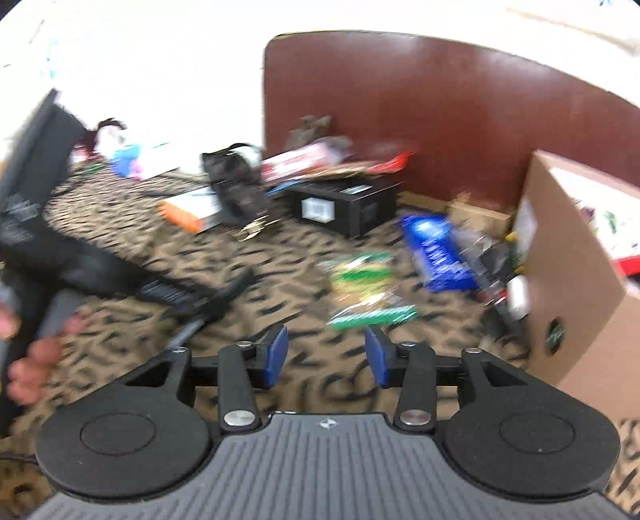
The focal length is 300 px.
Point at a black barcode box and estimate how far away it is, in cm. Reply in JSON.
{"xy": [347, 206], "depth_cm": 30.5}
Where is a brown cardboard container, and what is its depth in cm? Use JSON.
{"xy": [576, 286], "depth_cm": 14.3}
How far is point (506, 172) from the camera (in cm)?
32.4
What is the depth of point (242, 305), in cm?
24.4
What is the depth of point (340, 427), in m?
0.06
